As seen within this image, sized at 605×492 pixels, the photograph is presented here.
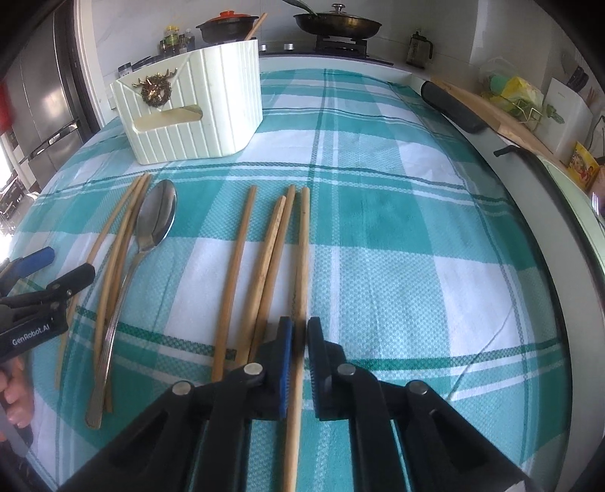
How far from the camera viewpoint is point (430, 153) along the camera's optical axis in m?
0.24

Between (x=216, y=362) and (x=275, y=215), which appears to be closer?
(x=216, y=362)

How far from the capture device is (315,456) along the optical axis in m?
0.09

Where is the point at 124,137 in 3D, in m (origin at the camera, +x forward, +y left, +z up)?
(0.302, 0.333, 0.237)

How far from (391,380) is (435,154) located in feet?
0.89

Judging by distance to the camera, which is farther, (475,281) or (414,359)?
(475,281)

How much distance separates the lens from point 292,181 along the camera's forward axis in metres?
0.20

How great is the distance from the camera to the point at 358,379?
69mm

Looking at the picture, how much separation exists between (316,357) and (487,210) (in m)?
0.24

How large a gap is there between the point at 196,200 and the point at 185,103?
10.3 cm

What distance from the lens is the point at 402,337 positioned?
0.396ft

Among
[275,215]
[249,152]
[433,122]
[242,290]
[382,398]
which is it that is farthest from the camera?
[433,122]

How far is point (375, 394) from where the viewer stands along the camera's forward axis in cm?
6.1

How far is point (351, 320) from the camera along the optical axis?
5.03 inches

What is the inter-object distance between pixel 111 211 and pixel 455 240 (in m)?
0.33

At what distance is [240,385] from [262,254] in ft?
0.31

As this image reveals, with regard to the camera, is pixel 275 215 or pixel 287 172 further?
pixel 287 172

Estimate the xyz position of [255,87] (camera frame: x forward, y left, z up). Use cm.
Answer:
(22.0, 5.2, 21.1)

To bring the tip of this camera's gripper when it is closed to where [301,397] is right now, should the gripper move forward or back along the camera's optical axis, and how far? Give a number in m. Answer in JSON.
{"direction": "back", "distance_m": 0.024}

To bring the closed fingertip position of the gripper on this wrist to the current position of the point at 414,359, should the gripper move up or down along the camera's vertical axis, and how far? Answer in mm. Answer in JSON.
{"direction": "down", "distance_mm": 20}

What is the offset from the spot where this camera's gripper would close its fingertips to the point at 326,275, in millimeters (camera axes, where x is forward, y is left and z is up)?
(16, -16, 28)

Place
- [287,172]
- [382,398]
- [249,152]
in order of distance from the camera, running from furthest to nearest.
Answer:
[249,152], [287,172], [382,398]

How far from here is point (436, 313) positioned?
128mm

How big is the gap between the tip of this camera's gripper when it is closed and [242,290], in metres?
0.04

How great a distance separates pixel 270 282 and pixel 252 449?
97 mm

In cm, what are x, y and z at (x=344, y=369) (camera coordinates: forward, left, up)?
(7.6, -1.6, -3.8)

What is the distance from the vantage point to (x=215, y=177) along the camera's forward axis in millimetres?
202
